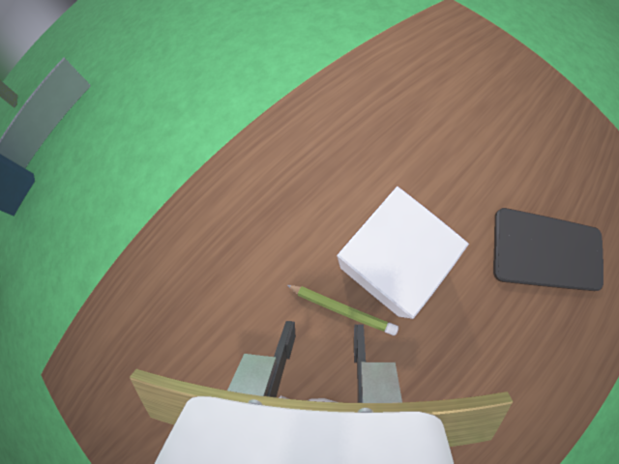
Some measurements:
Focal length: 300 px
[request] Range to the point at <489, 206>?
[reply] It's roughly 24.1 cm from the lens.
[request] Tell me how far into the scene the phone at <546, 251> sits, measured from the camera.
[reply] The phone at <546, 251> sits about 21.3 cm away.
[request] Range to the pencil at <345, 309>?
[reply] Roughly 23.0 cm.
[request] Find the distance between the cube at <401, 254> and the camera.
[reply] It's about 18.1 cm away.
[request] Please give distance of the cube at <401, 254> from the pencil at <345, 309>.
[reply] Around 7.5 cm.
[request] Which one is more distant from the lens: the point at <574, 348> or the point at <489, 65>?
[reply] The point at <489, 65> is more distant.
